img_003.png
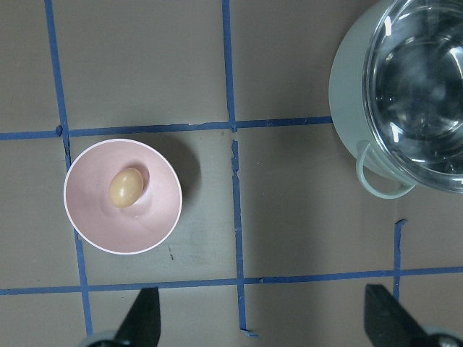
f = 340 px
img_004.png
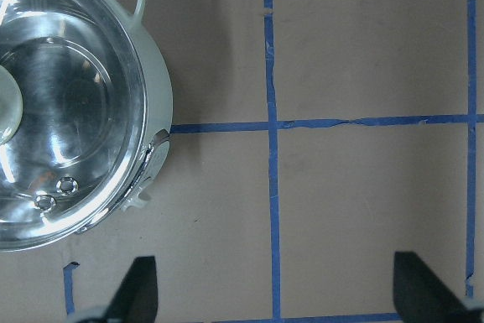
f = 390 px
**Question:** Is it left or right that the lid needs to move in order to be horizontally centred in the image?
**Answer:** Right

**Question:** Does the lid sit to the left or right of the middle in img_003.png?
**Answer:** Right

